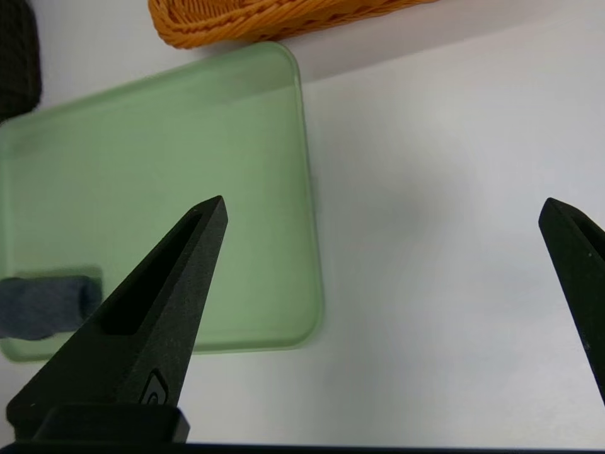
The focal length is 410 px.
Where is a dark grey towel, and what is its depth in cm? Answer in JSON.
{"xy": [38, 308], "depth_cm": 37.3}
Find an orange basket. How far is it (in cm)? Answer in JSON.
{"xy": [243, 19], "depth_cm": 28.3}
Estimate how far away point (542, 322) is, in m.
0.291
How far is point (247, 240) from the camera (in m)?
0.366
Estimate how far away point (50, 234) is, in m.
0.439
